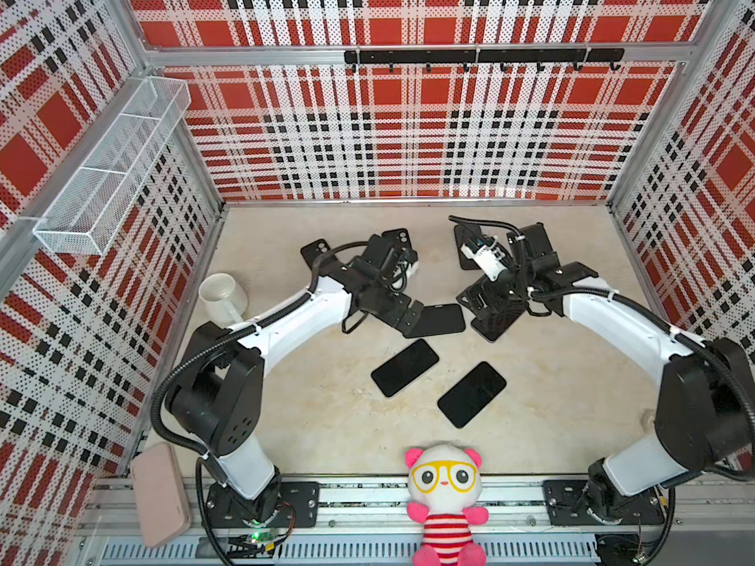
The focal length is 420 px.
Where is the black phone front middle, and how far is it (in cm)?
(418, 357), 93.0 cm
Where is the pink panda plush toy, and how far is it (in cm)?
(445, 481), 70.4 cm
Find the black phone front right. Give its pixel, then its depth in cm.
(476, 391), 87.7 cm
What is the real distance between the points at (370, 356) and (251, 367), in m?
0.51
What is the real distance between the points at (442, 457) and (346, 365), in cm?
28.2
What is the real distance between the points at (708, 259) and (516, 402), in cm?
52.0
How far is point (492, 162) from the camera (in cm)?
119.7
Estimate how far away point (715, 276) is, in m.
0.89
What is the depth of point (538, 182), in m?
1.25
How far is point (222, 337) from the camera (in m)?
0.47
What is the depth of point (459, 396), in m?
0.87
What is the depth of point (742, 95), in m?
0.81
